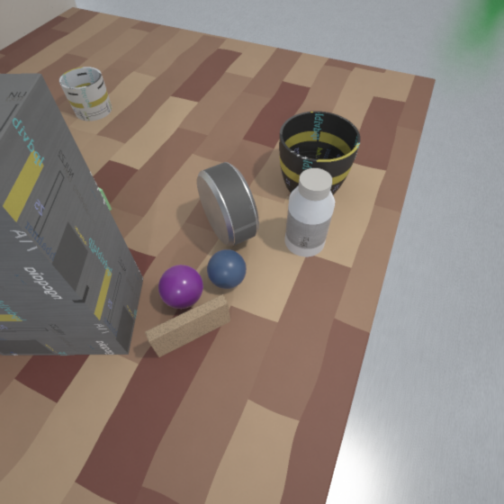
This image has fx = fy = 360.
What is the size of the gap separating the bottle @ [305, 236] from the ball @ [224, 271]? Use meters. Approx. 0.057 m.
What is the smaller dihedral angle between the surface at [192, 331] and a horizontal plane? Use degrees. Approx. 90°.
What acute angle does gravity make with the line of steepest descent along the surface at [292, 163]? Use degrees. Approx. 2°.
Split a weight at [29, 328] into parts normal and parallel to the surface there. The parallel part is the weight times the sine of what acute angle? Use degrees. Approx. 90°.
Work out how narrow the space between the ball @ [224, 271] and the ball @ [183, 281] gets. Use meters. Approx. 0.007 m.
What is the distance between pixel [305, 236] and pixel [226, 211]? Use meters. Approx. 0.086 m.
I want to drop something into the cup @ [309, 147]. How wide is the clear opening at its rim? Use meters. Approx. 0.085 m.
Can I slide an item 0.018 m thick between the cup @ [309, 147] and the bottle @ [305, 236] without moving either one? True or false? True.
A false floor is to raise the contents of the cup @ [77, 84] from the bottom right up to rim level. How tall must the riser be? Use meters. Approx. 0.050 m.
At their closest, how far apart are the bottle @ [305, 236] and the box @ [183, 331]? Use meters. Approx. 0.102 m.
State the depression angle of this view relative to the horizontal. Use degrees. Approx. 55°.
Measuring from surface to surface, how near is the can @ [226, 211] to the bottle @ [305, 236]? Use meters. Approx. 0.030 m.
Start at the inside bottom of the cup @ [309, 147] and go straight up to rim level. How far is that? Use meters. Approx. 0.063 m.
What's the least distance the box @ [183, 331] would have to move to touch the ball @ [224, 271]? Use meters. Approx. 0.019 m.
